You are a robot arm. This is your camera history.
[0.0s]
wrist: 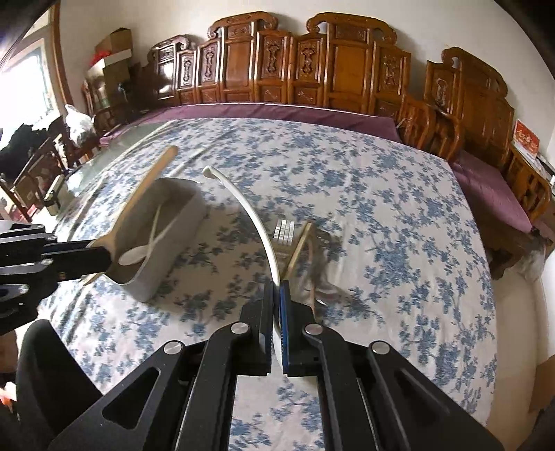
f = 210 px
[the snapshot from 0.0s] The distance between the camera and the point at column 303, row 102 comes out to 110 cm.
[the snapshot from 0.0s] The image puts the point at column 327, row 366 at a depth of 6 cm.
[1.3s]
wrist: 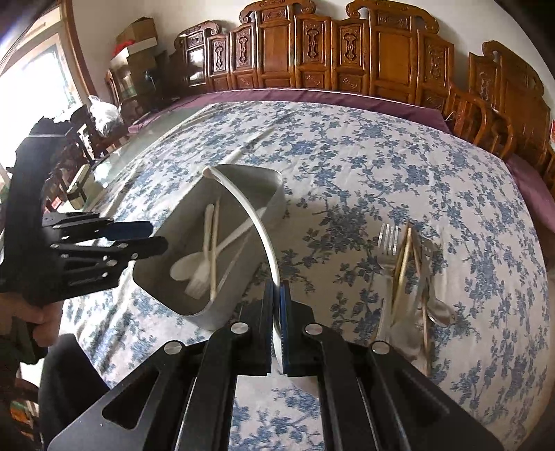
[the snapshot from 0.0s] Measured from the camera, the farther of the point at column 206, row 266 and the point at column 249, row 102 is the point at column 249, row 102.
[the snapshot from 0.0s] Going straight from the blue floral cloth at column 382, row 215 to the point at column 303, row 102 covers 107 cm.
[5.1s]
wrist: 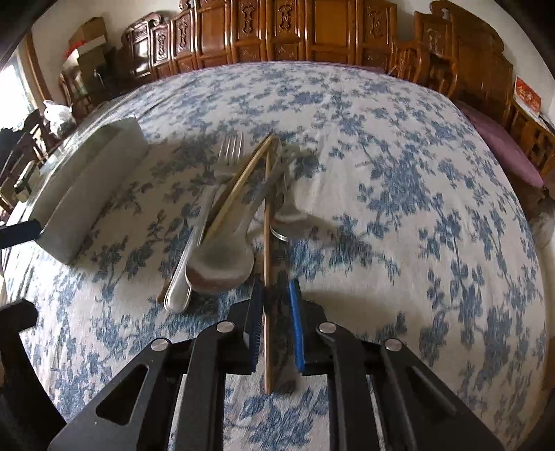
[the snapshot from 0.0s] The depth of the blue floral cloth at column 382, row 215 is 34 cm.
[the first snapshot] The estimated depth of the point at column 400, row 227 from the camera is 32 cm.
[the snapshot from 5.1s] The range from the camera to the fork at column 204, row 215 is 17 cm.
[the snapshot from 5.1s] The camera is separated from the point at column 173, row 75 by 108 cm.
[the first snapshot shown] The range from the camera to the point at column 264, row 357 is 7 cm.
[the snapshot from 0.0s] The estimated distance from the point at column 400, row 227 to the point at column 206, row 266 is 32 cm.
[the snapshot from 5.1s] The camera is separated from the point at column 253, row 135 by 23 cm.
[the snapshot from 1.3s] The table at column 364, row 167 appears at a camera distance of 34 cm.
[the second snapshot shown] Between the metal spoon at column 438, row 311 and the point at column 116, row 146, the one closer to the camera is the metal spoon at column 438, row 311.
